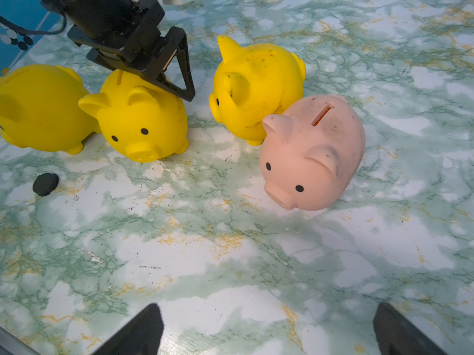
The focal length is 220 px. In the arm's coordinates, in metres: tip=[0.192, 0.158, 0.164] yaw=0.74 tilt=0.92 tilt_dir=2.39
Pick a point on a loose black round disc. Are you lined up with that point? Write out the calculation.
Loose black round disc: pixel (45, 184)
Where the gripper would land if it went straight down: (278, 309)
Error right in the picture ~ -0.346 m
Error up in the picture ~ 0.152 m
Picture right, in the arm's axes = (cos(yaw), sin(yaw)) = (cos(0.74), sin(0.74)) = (0.738, 0.674)
Picture up, in the arm's axes = (-sin(yaw), cos(yaw)) = (-0.674, 0.738)
Move = error right * picture right + error up * picture up = -0.346 * (0.738, 0.674) + 0.152 * (-0.674, 0.738) = (-0.358, -0.121) m
Goal = tip + move = (0.192, 0.158) + (-0.358, -0.121) = (-0.166, 0.037) m
Length of the move = sqrt((-0.358)**2 + (-0.121)**2) = 0.378 m
Lined up (within 0.02 m)? 0.378 >= 0.02, so no
